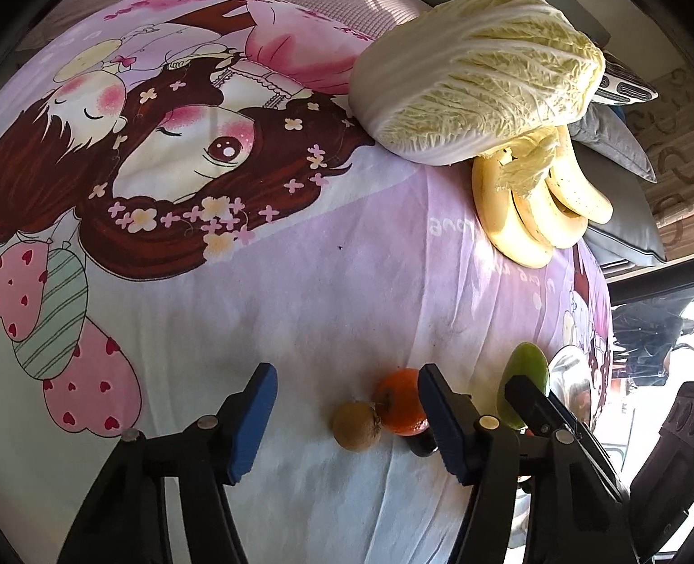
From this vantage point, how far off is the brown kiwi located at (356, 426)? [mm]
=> Approx. 120 millimetres
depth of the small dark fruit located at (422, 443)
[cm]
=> Approx. 13.5 centimetres
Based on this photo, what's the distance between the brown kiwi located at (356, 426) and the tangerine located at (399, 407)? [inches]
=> Approx. 0.9 inches
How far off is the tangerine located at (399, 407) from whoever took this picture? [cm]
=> Approx. 12.6 centimetres
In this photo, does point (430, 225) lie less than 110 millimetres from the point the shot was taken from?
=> No
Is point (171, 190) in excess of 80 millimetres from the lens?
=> Yes
